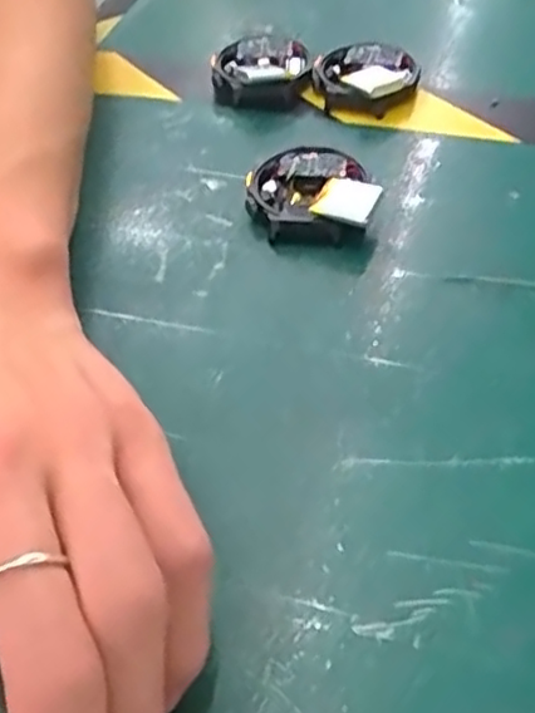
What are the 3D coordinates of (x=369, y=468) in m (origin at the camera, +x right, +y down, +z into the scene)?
(0.030, 0.033, 0.229)

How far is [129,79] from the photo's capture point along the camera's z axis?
383mm

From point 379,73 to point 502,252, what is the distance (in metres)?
0.127

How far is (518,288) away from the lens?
275 millimetres

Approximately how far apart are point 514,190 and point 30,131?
7.55 inches

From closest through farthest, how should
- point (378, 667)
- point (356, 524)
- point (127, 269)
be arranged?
1. point (378, 667)
2. point (356, 524)
3. point (127, 269)

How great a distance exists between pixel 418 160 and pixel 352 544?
183mm

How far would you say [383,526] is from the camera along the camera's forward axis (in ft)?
0.710

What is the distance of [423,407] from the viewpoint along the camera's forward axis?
24.4cm

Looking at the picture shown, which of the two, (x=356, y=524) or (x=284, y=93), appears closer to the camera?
(x=356, y=524)

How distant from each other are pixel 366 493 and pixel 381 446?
17 mm

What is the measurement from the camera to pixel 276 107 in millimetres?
359

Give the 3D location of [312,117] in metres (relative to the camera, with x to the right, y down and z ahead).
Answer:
(0.021, -0.115, 0.360)

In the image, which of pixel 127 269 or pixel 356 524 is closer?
pixel 356 524

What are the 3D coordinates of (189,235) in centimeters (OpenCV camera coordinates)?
(-3.1, -4.8, 30.0)

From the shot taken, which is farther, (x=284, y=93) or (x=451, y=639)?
(x=284, y=93)

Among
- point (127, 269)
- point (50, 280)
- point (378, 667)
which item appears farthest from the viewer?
point (127, 269)

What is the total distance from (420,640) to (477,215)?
173 millimetres

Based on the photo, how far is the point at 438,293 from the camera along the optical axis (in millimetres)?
280

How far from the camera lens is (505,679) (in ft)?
0.624

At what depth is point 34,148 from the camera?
0.274 metres

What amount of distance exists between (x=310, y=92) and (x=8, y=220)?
17.9cm

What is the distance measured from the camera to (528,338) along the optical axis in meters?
0.264
